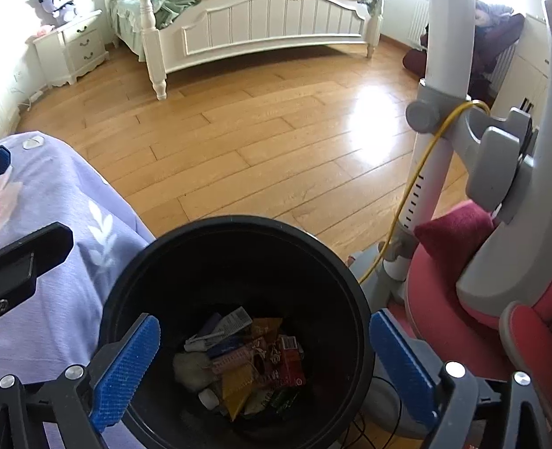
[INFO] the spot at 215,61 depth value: 172 centimeters
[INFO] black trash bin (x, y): 235,224
